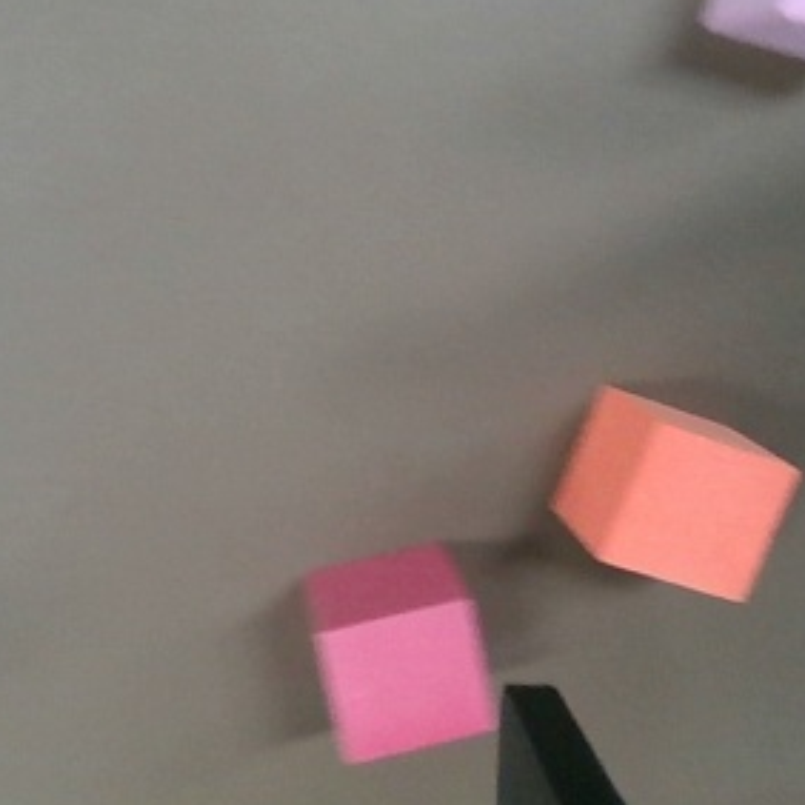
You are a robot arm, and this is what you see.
If the orange block at x=672, y=495 tows the red block at x=398, y=643 behind it, which way is the pair heading in the image, left or right?
Answer: right
Suppose the orange block at x=672, y=495 is dragged straight away from the red block at x=398, y=643. Which way does it move in the camera's view, left or right?
Answer: right
